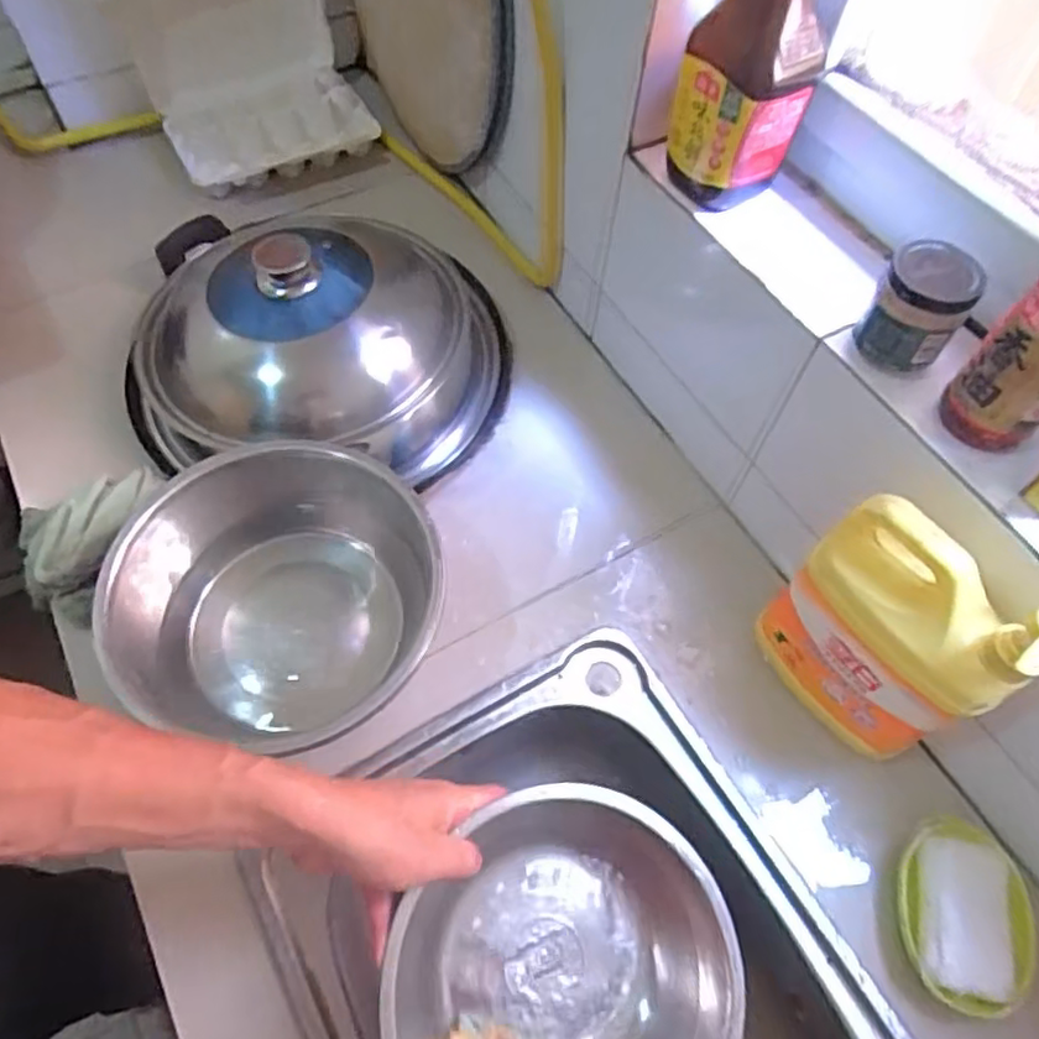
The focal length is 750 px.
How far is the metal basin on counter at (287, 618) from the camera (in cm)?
62.1
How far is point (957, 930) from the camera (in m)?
0.541
